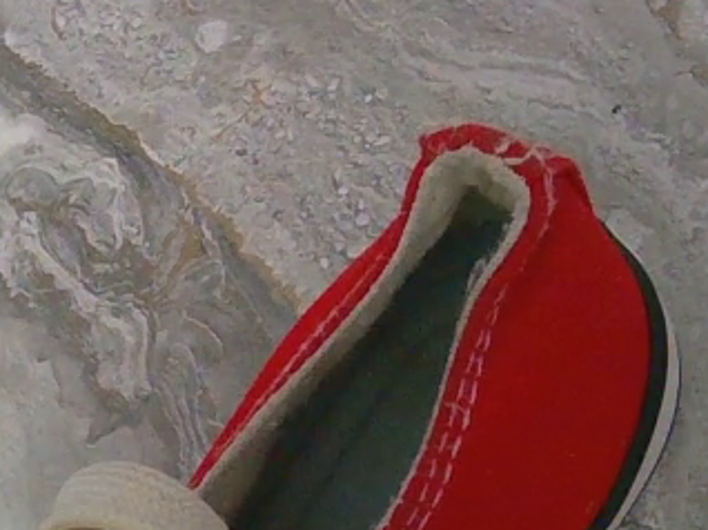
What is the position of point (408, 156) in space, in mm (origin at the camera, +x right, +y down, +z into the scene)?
(12, -25, 209)

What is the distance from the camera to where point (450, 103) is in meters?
0.210

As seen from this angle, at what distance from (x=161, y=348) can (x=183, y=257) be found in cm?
2.5

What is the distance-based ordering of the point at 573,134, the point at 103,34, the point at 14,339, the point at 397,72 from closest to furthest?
the point at 573,134, the point at 397,72, the point at 14,339, the point at 103,34

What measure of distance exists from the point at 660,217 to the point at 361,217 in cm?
6.4

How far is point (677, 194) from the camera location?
7.22 inches

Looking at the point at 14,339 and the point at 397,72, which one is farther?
the point at 14,339

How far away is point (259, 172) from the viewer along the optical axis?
225 mm

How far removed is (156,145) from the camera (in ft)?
0.794

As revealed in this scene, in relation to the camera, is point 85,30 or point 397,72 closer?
point 397,72

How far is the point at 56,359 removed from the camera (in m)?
0.233

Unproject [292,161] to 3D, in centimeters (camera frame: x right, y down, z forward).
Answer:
(-1.6, -2.6, 22.2)

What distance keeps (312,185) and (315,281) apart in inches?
0.99

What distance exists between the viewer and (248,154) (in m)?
0.228

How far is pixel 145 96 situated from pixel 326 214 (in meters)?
0.073

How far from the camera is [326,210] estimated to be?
0.214 m

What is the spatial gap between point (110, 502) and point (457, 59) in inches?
6.05

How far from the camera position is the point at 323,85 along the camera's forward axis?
0.739 feet

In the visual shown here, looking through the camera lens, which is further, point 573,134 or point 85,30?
point 85,30

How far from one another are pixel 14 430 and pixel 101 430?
0.103 feet

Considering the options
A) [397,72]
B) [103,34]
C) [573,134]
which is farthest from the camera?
[103,34]

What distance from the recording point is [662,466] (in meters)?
0.168

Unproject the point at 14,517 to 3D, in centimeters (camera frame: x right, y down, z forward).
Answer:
(-9.2, 6.9, 22.3)
